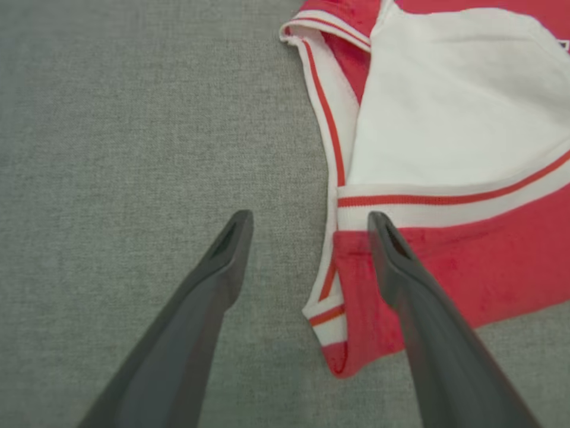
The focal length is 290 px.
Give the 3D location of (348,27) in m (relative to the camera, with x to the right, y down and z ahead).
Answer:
(0.034, -0.099, 0.147)

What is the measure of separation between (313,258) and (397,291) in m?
0.050

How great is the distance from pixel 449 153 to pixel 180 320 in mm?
133

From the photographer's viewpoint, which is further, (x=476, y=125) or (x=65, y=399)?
(x=476, y=125)

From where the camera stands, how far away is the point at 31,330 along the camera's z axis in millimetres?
120

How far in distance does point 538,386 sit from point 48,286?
0.212 metres

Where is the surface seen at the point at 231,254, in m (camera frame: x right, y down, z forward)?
(-0.015, 0.011, 0.083)

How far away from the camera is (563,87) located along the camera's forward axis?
128 millimetres

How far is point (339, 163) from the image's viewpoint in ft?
0.436

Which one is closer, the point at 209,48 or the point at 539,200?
the point at 539,200

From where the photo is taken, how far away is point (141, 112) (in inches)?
5.70

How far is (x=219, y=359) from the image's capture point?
0.390 ft

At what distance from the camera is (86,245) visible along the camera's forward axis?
0.127 m

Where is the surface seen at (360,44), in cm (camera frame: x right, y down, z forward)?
(3.8, -8.6, 14.2)

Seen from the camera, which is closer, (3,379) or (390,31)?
(3,379)

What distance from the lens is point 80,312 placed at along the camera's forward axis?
12.2cm

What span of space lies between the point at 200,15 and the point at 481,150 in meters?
0.172

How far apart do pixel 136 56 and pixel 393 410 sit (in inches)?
8.35

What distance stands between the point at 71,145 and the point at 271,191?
0.329ft

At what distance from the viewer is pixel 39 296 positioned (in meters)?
0.123

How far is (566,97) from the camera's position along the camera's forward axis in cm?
12.8
